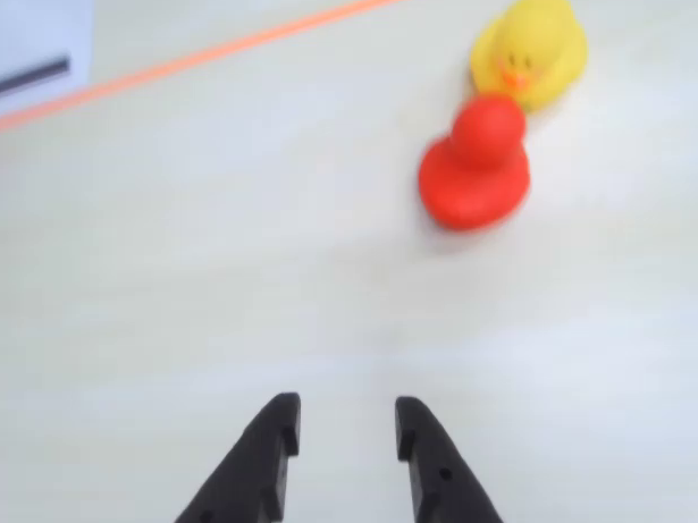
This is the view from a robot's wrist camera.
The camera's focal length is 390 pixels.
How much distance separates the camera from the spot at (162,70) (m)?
Depth: 0.242 m.
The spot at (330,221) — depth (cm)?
21.5 cm.
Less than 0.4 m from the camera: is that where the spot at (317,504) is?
yes
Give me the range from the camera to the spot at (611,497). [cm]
Roughly 16.7 cm from the viewpoint.
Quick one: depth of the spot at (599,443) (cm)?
About 17.5 cm from the camera.
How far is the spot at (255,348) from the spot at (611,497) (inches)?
Straight line: 7.0 in.
